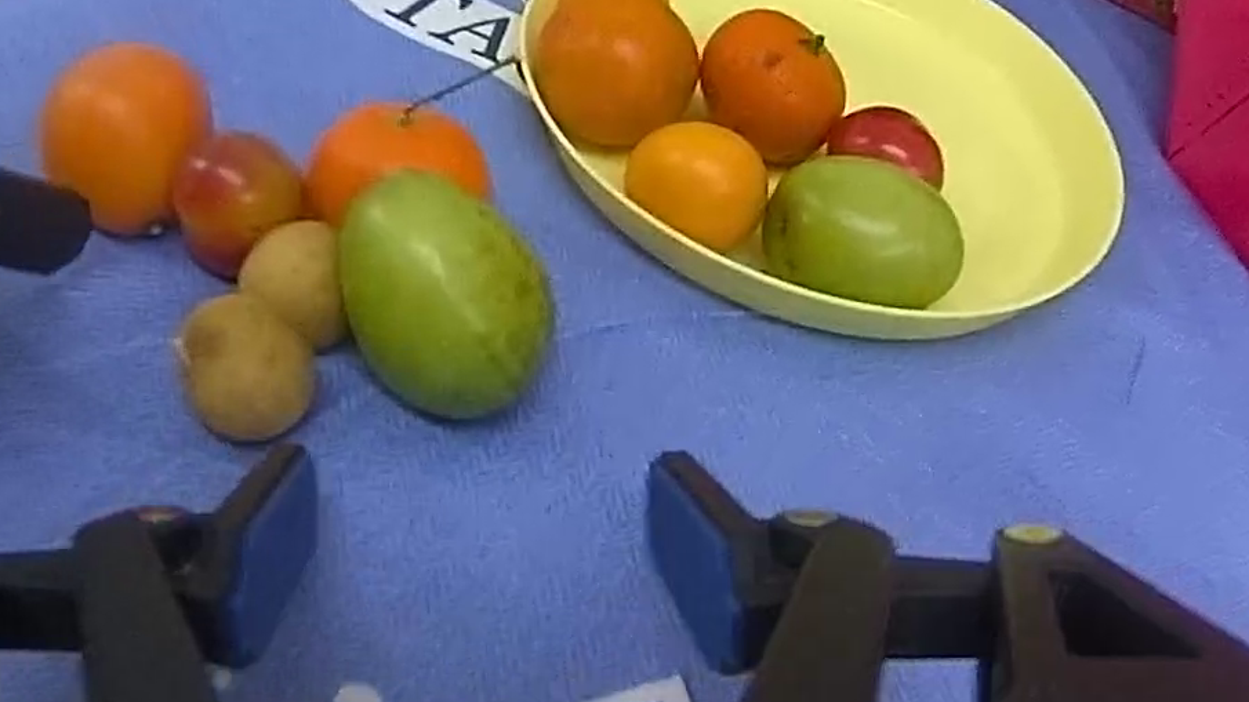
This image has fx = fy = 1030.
- gripper aperture needed for the orange at [699, 178]? In inches, please.
- about 1.3 in
- gripper aperture needed for the green fruit at [446, 297]? In inches, please.
- about 1.8 in
- Let me check the distance from the green fruit at [446, 297] to the yellow plate at [1035, 178]. In inches, please.
- about 8.0 in
- How far is the yellow plate from where the picture was taken? In inches, please.
- about 11.0 in
